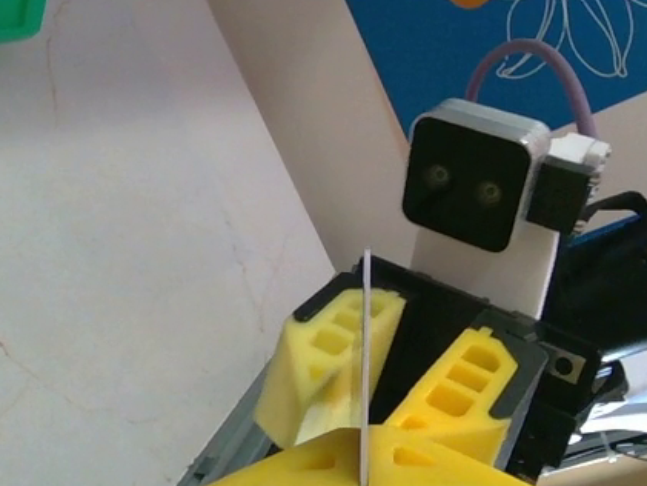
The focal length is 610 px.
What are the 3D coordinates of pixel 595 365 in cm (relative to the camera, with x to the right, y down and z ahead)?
(9.1, 4.1, 19.7)

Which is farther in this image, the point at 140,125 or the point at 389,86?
the point at 389,86

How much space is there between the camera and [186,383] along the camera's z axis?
0.385 metres

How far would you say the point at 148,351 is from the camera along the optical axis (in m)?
0.364

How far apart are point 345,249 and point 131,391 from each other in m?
0.448

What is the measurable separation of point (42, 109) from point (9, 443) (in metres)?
0.191

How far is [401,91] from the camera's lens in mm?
694

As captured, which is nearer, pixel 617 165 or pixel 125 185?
pixel 125 185

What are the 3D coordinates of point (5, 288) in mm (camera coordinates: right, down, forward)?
(-150, 21, 292)

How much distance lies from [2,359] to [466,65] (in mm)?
555

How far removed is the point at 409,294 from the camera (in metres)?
0.209

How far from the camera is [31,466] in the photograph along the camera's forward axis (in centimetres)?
27.0

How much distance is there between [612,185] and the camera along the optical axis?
66.0 centimetres

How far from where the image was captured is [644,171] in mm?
647

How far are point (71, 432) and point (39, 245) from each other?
9.7cm

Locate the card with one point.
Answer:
(364, 343)

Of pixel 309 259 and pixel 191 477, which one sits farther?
pixel 309 259

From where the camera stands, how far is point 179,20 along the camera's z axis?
1.858ft
